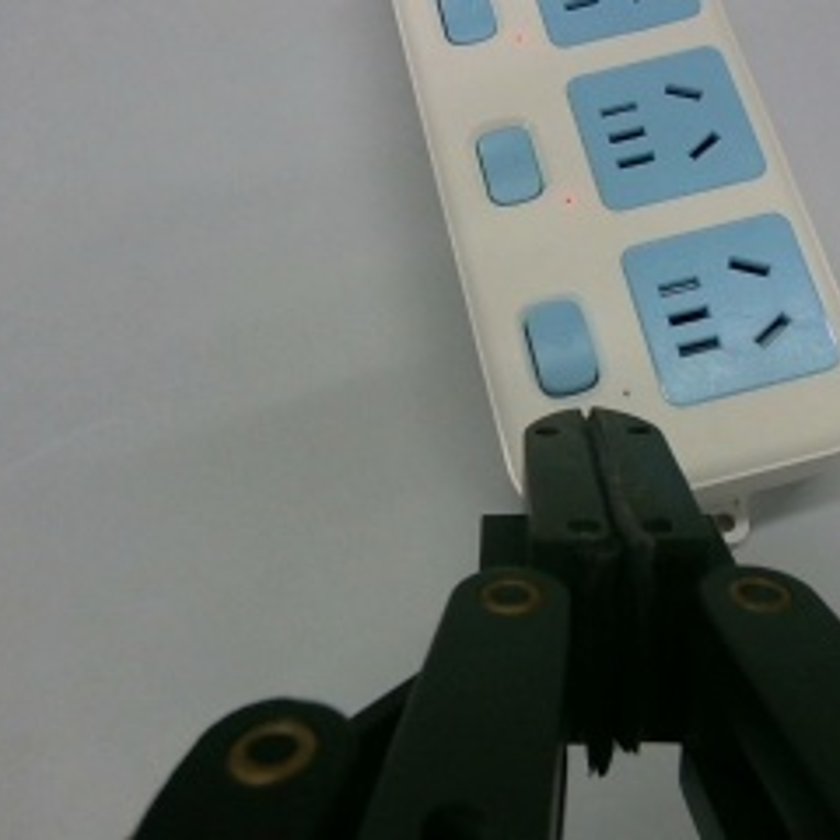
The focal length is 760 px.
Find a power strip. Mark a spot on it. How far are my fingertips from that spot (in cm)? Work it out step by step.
Where the fingertips would meet: pixel (590, 470), depth ~ 11.4 cm
Power strip: pixel (649, 225), depth ~ 15.0 cm
Ahead = object depth - fingertip depth = 15.0 - 11.4 = 3.6 cm
Right of the fingertips ~ 1.5 cm
Down from the fingertips ~ -4.6 cm
Total distance = sqrt(ahead**2 + right**2 + down**2) = sqrt(3.6**2 + 1.5**2 + (-4.6)**2) = 6.0 cm
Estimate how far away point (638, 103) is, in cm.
15.8
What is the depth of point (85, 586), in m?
0.166
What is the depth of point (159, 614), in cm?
16.3
